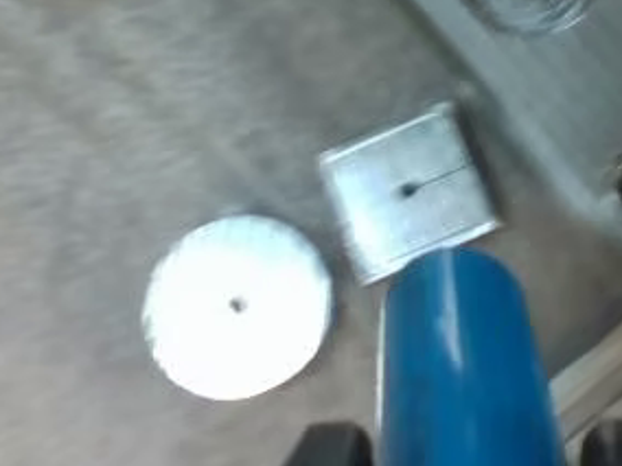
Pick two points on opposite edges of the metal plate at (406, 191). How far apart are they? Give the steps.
Real size ≈ 4.1 cm
Opposite edges: (340, 222), (473, 167)
Size in pixels = √((473 − 340)² + (222 − 167)²) = 144 px
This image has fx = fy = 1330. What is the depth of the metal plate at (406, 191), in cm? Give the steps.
Depth = focal length × real size ÷ size in pixels = 1330 × 4.1 ÷ 144 = 37.9 cm
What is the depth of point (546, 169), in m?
0.347
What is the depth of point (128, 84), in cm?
41.0
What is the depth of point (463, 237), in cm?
37.2
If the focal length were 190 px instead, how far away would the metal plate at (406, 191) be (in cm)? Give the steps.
Depth = focal length × real size ÷ size in pixels = 190 × 4.1 ÷ 144 = 5.4 cm
